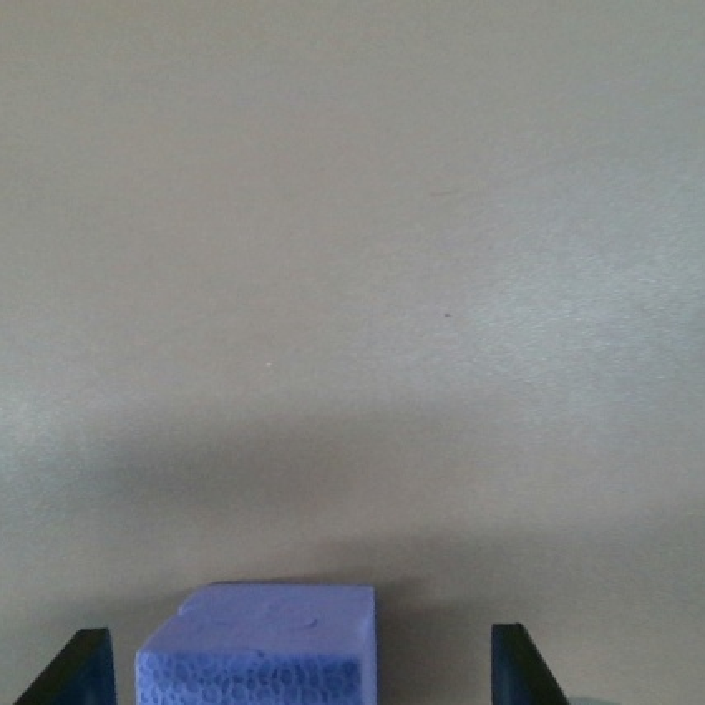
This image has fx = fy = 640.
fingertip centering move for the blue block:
Left: 1.1cm, then down: 0.5cm.
